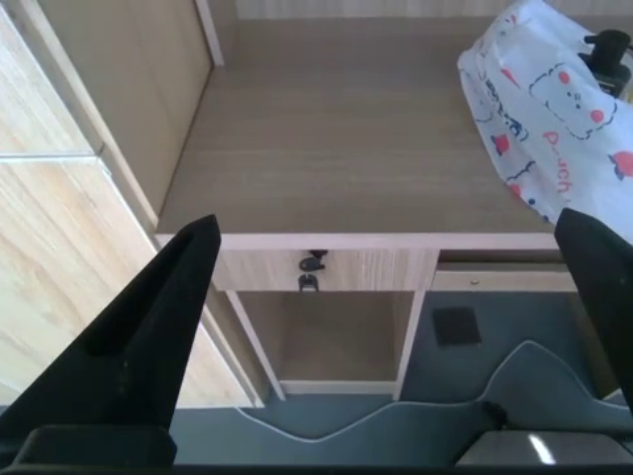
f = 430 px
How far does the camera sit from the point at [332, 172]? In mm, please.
506
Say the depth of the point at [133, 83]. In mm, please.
421
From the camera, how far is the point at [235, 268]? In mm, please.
524
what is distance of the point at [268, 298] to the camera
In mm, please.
804
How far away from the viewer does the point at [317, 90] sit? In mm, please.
606
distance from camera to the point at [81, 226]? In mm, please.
450
